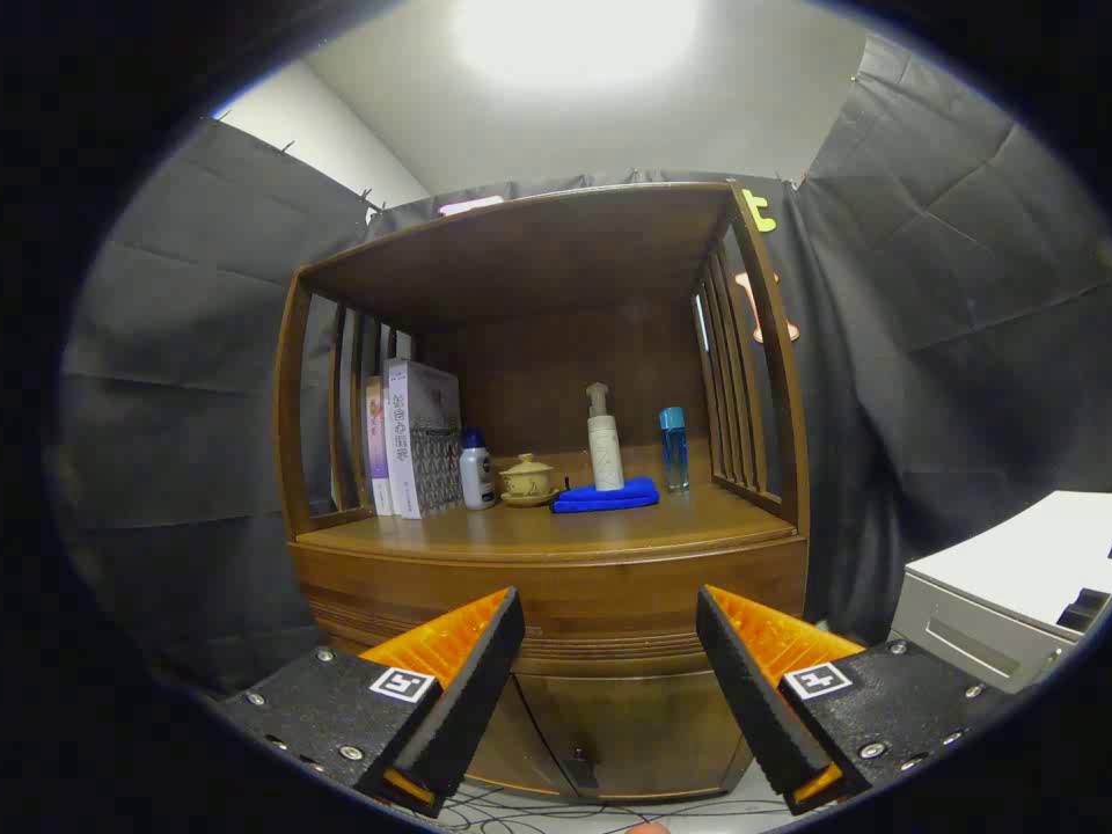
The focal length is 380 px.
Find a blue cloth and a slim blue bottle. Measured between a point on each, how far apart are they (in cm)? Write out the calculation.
Blue cloth: pixel (578, 499), depth ≈ 49.0 cm
Slim blue bottle: pixel (671, 418), depth ≈ 55.5 cm
Difference in the image plane ≈ 18.2 cm
Depth difference = 55.5 - 49.0 = 6.5 cm
Straight-line distance = √(difference in the image plane² + depth difference²) = √(18.2² + 6.5²) = 19.3 cm
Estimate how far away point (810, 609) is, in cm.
107.9
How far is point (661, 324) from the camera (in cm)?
66.4
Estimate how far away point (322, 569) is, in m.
0.303
